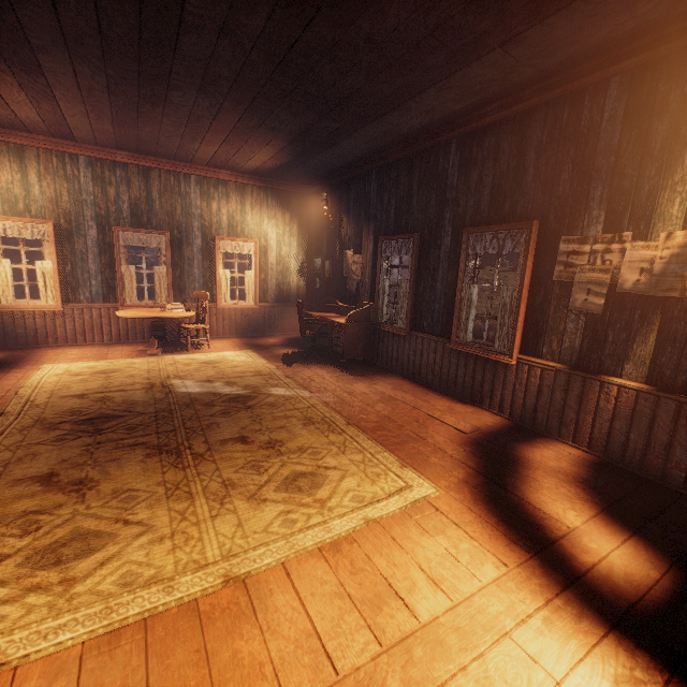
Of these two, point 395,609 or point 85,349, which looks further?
point 85,349

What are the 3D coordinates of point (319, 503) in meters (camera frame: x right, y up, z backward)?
(-0.18, -1.22, -2.62)

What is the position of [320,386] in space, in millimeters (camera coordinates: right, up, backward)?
(-362, -681, -5383)

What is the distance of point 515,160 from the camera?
13.8ft

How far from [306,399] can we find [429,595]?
2968mm

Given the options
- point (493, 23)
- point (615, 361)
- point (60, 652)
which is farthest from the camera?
point (615, 361)

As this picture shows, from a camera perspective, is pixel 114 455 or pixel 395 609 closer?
pixel 395 609

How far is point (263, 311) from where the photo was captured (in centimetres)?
911

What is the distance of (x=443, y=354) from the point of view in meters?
5.36

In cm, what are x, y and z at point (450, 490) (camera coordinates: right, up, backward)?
(91, -125, -293)

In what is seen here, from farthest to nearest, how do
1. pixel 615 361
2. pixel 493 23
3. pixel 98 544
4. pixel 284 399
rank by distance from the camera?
pixel 284 399 > pixel 615 361 > pixel 493 23 > pixel 98 544

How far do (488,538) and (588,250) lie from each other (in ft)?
9.99

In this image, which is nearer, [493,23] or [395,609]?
[395,609]

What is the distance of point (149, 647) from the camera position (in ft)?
5.29

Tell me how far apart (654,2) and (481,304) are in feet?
57.8

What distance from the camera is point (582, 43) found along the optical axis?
10.4ft

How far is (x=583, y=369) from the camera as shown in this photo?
12.2ft

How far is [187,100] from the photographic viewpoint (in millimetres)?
4660

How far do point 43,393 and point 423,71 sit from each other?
603 cm

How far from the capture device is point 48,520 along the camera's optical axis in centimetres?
231

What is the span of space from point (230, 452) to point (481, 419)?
3.10 metres

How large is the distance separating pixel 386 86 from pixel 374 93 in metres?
0.23

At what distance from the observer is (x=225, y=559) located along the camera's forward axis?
2078 mm
